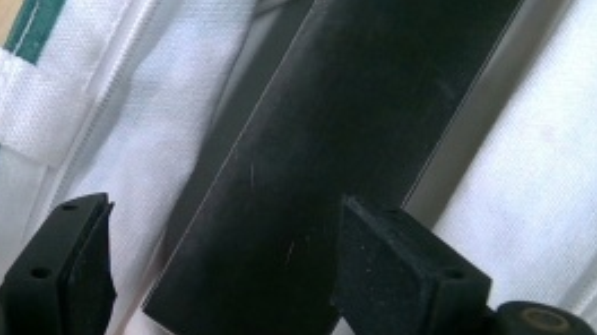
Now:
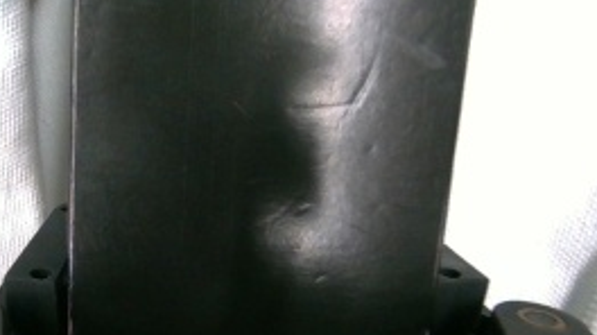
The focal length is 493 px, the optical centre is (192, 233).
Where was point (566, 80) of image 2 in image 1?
[563, 195]
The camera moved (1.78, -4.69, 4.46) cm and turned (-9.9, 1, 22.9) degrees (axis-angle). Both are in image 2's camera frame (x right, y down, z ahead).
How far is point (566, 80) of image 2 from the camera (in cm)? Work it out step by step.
In image 1: (563, 195)
Lens distortion: small
With the camera's turn undone = (563, 195) rotated by (9.9, -1, -22.9) degrees = (507, -38)
Shift in y = -38 - 80 = -118 px
Pixels from centre = -38 - 233 = -271 px
Depth = (focal length · move down - pixels from centre · move ahead) / shift = (493 · (-4.69) - (-271) · 4.46) / (-118) = (-2312.17 - (-1208.66)) / (-118) = -1103.51 / (-118) = 9.4 cm
